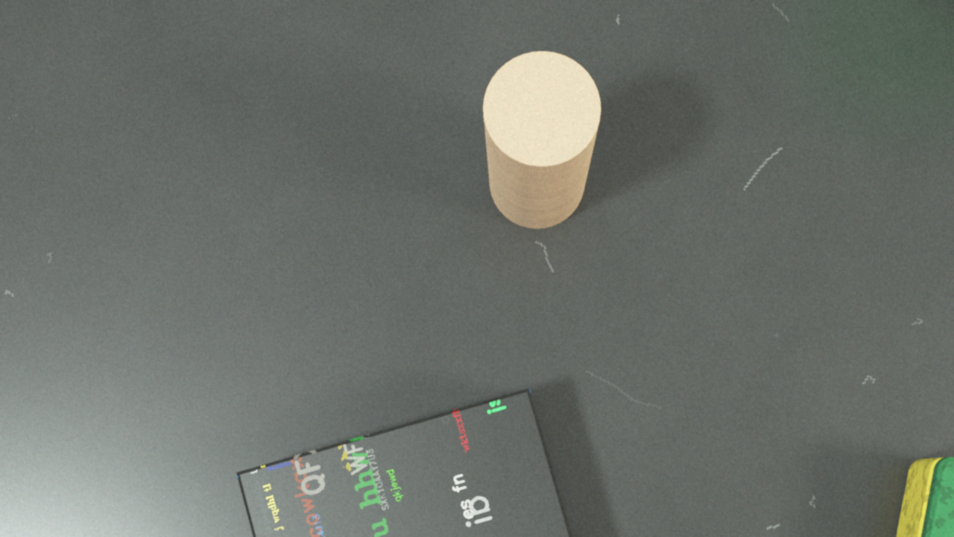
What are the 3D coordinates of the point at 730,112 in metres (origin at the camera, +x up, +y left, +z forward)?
(0.039, -0.064, 0.416)

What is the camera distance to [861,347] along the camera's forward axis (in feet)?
1.337

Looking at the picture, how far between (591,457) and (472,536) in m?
0.044

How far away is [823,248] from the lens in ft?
1.348

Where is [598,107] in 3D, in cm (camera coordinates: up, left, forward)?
(3.3, -2.4, 33.5)

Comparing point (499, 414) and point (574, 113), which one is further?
point (499, 414)

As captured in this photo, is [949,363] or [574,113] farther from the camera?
[949,363]

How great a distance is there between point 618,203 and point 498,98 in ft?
0.280

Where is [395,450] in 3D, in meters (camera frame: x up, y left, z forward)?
(-0.041, 0.019, 0.378)

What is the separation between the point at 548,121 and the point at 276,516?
0.370ft

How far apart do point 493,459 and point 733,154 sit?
10.1cm

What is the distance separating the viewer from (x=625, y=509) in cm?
40.4

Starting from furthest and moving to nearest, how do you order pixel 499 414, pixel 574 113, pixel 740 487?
pixel 740 487 → pixel 499 414 → pixel 574 113

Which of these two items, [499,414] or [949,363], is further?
[949,363]

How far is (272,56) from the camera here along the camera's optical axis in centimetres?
42.1

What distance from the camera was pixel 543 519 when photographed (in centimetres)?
37.5

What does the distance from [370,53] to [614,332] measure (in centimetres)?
9.4

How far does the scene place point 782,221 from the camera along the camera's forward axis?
1.352ft

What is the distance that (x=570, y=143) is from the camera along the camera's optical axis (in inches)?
13.17

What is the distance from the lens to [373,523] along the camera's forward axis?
37.6 cm

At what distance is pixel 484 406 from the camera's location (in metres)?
0.379

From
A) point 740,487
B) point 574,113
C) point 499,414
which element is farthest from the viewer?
point 740,487

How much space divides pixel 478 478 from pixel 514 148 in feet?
0.274
